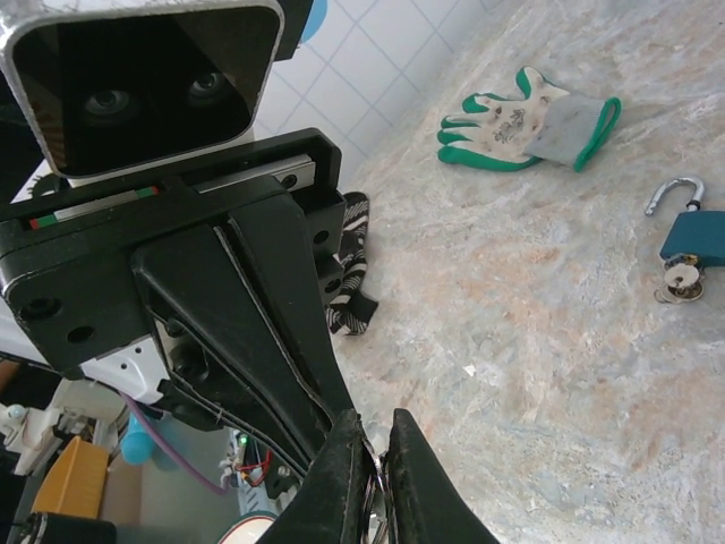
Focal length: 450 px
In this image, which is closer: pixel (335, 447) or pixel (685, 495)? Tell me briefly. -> That's pixel (335, 447).
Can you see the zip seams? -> no
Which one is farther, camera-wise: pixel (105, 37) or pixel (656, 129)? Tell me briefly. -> pixel (656, 129)
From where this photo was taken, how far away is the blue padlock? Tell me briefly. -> Approximately 285mm.
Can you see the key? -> yes
